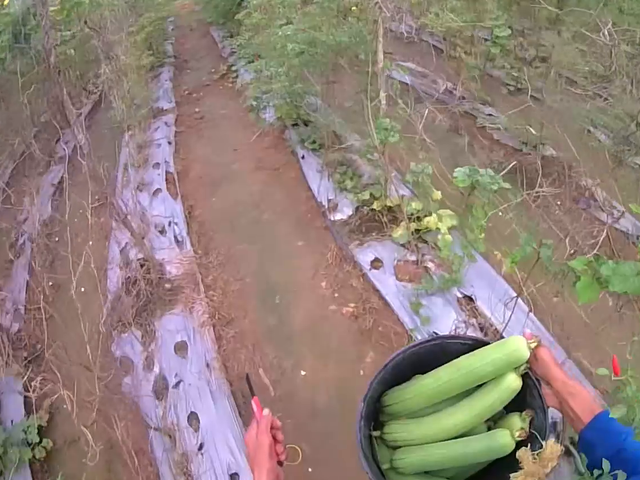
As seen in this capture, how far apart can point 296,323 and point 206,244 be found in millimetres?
800

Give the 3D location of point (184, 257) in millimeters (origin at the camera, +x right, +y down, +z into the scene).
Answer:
(-793, 93, 1896)

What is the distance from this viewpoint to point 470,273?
149.0 centimetres

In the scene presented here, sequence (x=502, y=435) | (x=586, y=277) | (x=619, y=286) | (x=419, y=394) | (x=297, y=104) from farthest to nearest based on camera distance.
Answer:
1. (x=297, y=104)
2. (x=586, y=277)
3. (x=619, y=286)
4. (x=419, y=394)
5. (x=502, y=435)

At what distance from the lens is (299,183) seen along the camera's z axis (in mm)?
2271

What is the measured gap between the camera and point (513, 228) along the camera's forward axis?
3.386 ft

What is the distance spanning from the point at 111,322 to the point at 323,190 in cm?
147.3

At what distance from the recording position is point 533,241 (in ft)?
3.184

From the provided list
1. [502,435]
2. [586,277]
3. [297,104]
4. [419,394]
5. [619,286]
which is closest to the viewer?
[502,435]

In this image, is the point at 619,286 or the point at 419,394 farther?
the point at 619,286

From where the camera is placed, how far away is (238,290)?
1.808m

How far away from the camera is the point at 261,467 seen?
1.508ft

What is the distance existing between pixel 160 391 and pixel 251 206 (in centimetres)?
134.6

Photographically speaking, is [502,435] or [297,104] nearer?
[502,435]

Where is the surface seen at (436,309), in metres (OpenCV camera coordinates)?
(0.499, 0.302, 1.420)

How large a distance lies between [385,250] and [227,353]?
0.931m

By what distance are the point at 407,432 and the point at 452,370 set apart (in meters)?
0.135

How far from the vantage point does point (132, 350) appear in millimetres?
1430

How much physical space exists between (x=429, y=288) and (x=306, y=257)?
0.703 meters

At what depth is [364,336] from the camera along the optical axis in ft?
5.059

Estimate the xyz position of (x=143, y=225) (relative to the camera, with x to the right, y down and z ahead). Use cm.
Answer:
(-110.1, -9.5, 193.8)

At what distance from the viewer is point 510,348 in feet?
1.473

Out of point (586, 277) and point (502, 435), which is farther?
point (586, 277)
